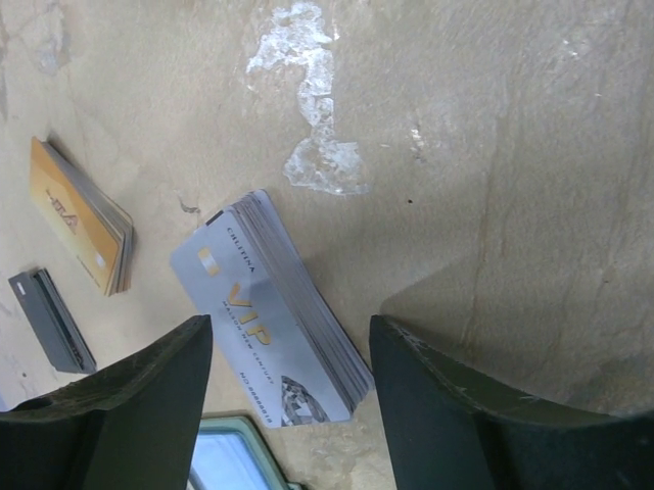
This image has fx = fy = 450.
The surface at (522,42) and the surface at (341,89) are 48mm apart.
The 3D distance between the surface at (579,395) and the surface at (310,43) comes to 123mm.
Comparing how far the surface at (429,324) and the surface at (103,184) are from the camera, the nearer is the surface at (429,324).
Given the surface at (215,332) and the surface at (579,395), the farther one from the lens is the surface at (215,332).
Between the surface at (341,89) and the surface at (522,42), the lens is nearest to the surface at (522,42).
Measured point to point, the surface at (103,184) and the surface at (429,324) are 182mm apart.
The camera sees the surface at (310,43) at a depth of 129mm.
